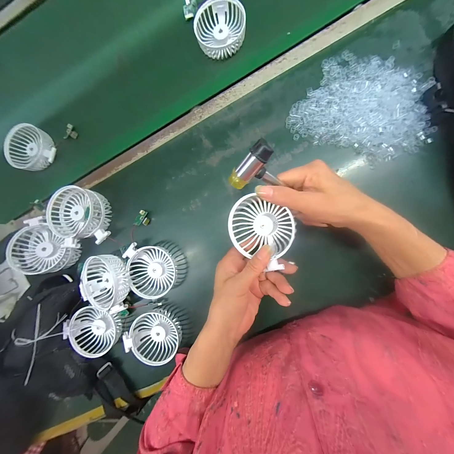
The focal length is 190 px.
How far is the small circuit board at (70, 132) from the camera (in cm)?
39.2
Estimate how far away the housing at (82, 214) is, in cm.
35.3
